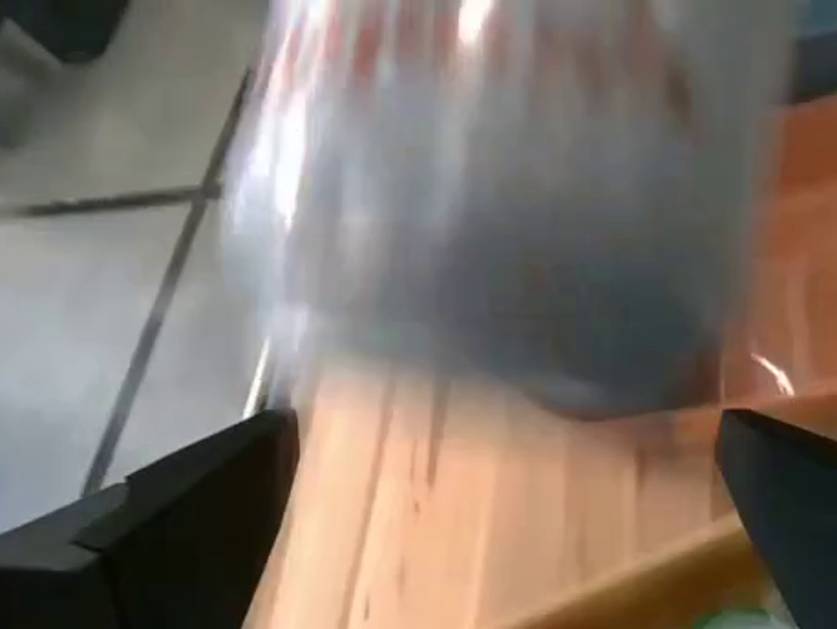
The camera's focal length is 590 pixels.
Question: In the image from the wrist camera, what shift lines the gripper up on the blurred can at (503, 192) in centimetres?
Answer: 0.2 centimeters to the left; 4.1 centimeters up

Question: What is the remaining forward travel for the fingers to reach the blurred can at (503, 192) in centimetres?
Answer: roughly 2.6 centimeters

